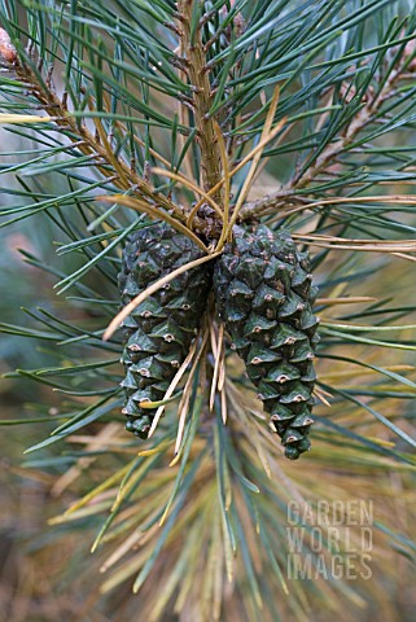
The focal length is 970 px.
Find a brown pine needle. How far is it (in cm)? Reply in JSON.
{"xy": [258, 156], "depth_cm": 20.1}
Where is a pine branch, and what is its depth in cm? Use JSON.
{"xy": [93, 144], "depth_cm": 21.5}
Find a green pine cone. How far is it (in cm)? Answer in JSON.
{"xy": [271, 324], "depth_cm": 22.1}
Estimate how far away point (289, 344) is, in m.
0.22
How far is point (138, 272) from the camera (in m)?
0.22
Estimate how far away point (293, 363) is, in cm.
22.3
